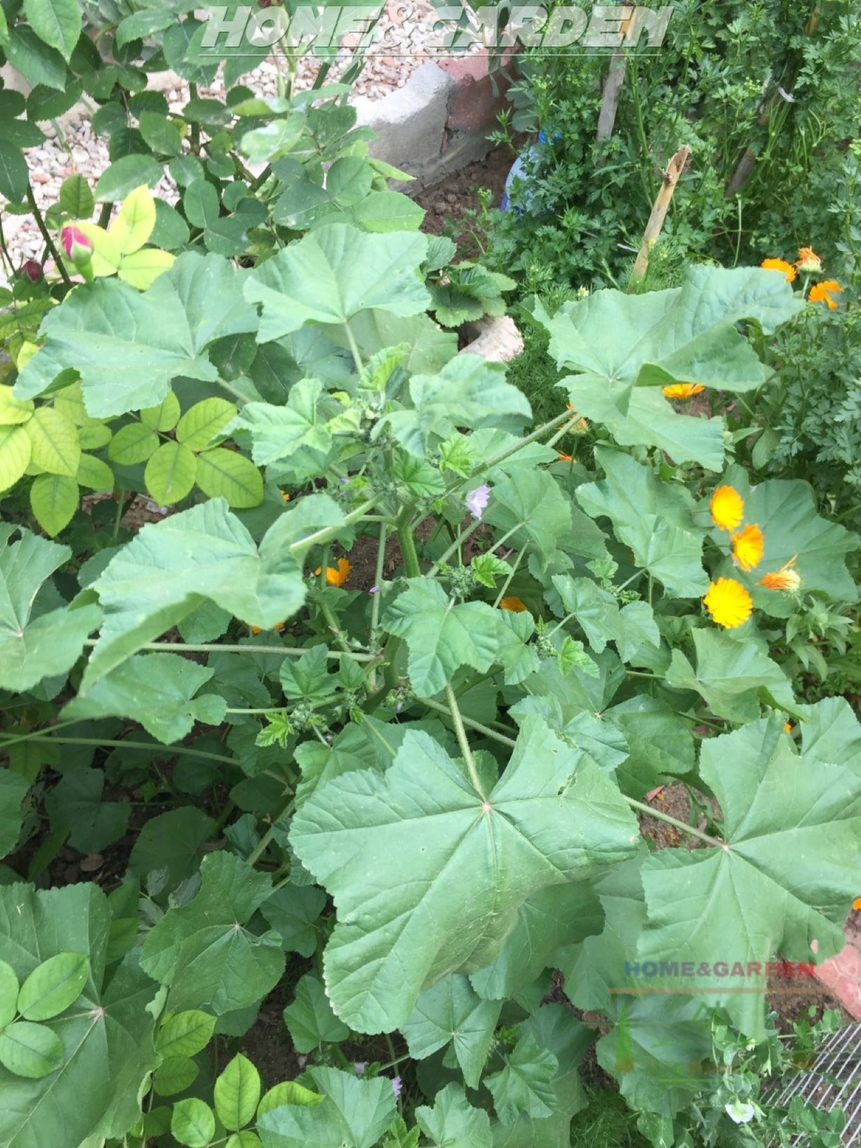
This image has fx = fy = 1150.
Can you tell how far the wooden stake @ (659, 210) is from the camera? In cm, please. That's 161.4 cm.
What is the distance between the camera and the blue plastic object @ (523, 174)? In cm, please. The camera is 202.6 cm from the blue plastic object @ (523, 174).
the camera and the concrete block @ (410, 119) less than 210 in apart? Yes
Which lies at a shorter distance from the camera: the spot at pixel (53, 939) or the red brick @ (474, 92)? It's the spot at pixel (53, 939).
